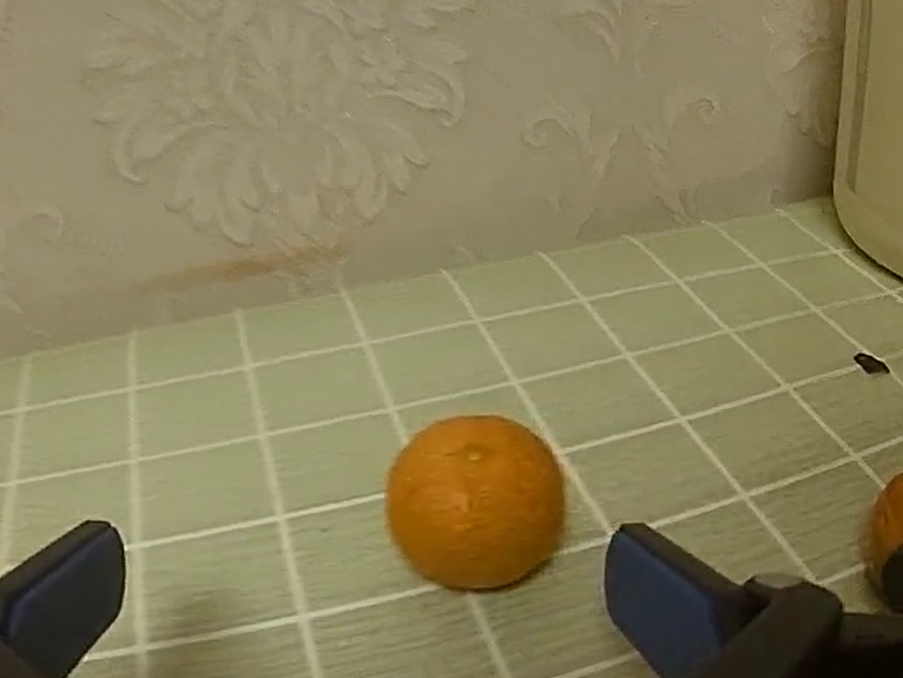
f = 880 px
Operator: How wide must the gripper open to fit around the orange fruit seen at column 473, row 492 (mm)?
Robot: 38 mm
